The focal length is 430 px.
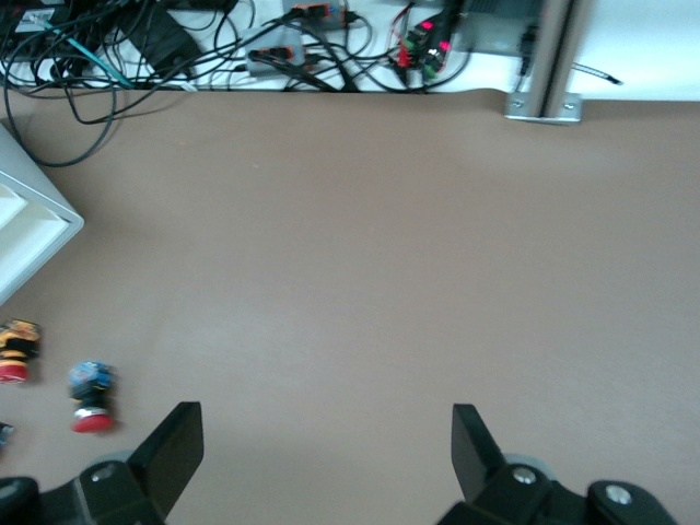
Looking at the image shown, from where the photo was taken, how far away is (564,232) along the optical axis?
0.450m

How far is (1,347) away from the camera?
1.730ft

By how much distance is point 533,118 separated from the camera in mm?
501

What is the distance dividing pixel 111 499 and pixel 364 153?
0.498 m

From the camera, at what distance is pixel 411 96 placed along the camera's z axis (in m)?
0.560

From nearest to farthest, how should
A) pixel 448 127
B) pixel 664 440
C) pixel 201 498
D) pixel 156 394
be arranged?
pixel 664 440, pixel 201 498, pixel 156 394, pixel 448 127

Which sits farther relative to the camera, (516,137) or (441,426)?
(516,137)

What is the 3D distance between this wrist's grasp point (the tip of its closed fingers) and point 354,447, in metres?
0.285

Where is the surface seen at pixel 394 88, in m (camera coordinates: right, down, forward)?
(0.056, -0.244, 0.575)

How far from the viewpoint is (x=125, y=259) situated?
1.886 feet

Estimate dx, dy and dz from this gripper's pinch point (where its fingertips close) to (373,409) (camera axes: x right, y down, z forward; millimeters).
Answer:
(31, 83, 268)

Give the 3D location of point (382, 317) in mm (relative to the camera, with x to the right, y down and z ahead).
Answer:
(31, 55, 464)

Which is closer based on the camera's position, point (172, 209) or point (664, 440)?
point (664, 440)

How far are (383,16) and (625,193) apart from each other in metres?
0.422

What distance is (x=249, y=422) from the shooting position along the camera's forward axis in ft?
1.496

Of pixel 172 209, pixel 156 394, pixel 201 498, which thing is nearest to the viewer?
pixel 201 498

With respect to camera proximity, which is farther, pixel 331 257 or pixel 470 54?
pixel 470 54

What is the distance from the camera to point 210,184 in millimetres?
587

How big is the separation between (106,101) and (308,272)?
1.643ft

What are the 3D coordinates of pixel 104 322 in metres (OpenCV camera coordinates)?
(-0.324, 0.071, 0.547)

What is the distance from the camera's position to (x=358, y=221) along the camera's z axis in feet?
1.683

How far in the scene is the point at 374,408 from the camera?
0.432 meters

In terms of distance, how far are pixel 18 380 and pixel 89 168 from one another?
32.2 centimetres

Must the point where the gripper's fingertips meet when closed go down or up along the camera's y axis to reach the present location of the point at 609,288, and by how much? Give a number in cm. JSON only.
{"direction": "up", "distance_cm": 4.1}

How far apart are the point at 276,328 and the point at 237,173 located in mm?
232

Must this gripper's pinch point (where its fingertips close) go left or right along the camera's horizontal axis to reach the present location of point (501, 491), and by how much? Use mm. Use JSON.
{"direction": "right", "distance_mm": 45}

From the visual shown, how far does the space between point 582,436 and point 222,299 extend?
40.9 cm
